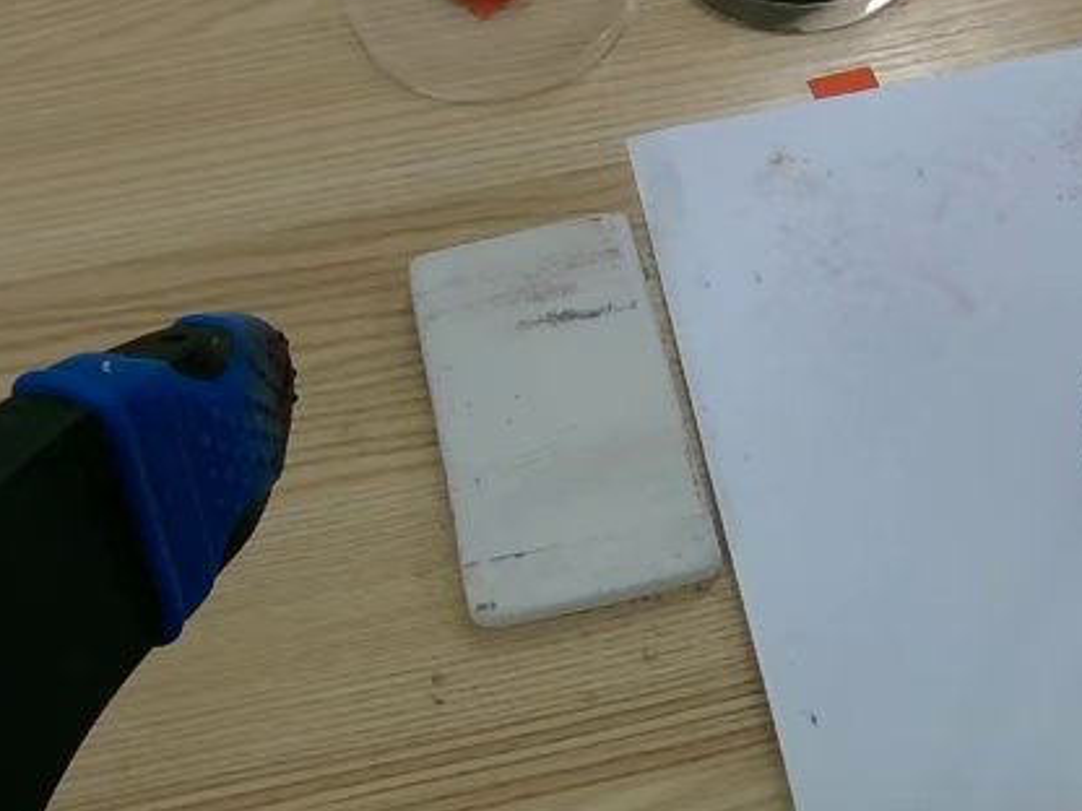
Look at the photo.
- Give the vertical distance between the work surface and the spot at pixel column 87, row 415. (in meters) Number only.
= 0.185
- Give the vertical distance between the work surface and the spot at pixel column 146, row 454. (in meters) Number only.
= 0.178
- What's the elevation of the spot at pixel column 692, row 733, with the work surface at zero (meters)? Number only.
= 0.000
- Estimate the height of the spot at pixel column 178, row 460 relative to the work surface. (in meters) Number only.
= 0.174
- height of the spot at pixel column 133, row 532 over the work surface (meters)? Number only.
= 0.175
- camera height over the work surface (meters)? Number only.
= 0.259
